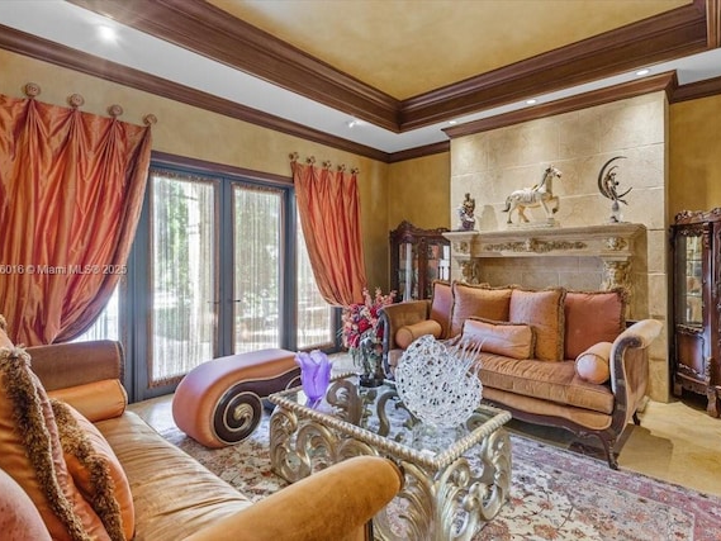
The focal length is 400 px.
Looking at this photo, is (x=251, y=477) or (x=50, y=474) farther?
(x=251, y=477)

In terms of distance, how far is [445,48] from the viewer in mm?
3594

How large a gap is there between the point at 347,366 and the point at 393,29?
135 inches

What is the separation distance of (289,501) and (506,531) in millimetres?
1393

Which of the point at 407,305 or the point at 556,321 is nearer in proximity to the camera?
the point at 556,321

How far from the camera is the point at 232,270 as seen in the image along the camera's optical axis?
4.35 metres

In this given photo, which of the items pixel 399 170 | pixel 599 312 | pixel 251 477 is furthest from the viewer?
pixel 399 170

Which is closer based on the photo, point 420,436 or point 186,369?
point 420,436

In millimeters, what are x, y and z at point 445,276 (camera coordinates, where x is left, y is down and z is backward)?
(-1115, 83, -5241)

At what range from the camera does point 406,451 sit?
1687 mm

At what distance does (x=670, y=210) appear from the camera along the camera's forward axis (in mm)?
3785

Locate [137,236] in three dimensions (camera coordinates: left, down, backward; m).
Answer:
(1.99, -0.31, -3.66)

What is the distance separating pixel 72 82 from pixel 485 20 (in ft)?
10.8

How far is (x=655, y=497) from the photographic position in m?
2.12

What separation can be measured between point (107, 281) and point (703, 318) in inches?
196

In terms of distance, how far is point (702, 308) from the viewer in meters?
3.36

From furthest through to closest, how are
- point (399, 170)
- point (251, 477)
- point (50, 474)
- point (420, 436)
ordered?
point (399, 170), point (251, 477), point (420, 436), point (50, 474)

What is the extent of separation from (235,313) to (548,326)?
122 inches

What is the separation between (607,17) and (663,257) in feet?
6.90

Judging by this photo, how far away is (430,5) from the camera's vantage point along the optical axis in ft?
9.82

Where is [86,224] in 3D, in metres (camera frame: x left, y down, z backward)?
(2.15, -0.36, -3.23)

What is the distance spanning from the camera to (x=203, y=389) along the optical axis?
102 inches

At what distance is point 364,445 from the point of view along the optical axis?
6.19 ft
